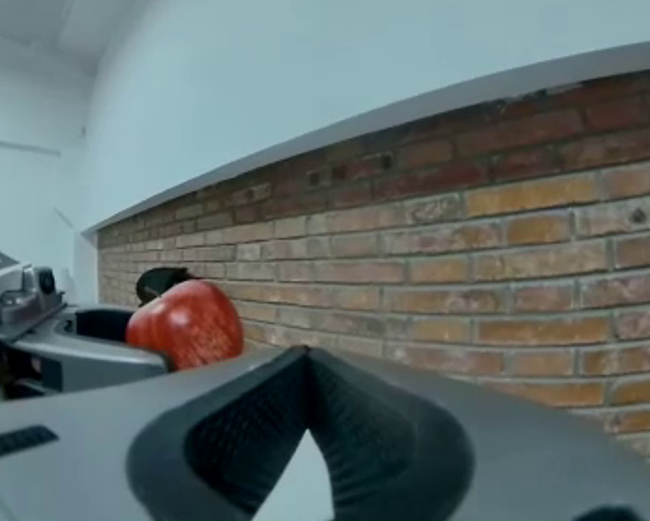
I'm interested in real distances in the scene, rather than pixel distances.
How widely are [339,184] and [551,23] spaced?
498mm

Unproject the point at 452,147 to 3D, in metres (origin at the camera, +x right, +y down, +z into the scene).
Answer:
(0.242, -0.208, 0.478)

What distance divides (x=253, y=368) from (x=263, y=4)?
84.2cm

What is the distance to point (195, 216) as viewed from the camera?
0.992 meters

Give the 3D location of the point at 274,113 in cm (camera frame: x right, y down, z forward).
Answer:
(-10.9, -30.9, 54.3)

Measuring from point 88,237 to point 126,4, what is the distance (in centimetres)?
186.0

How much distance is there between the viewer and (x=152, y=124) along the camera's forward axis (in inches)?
36.51

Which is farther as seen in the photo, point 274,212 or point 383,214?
point 274,212

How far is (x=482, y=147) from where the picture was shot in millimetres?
447

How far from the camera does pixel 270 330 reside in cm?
78.5

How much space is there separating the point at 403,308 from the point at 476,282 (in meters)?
0.152

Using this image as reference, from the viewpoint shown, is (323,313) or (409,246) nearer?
(409,246)

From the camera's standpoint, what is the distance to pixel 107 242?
175.0 cm

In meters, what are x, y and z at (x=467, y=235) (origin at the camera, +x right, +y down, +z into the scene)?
(0.258, -0.041, 0.482)

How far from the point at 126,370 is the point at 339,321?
21.25 inches

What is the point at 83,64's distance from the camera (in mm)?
1734

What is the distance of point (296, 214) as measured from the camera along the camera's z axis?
70.7 cm

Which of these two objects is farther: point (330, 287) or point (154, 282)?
point (154, 282)

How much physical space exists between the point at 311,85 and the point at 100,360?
0.539 metres

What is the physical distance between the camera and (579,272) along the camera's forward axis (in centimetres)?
37.5

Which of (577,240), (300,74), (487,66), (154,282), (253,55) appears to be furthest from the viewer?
(154,282)

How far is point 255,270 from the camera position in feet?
2.655

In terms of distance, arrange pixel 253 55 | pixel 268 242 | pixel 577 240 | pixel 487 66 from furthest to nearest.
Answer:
pixel 268 242, pixel 253 55, pixel 577 240, pixel 487 66
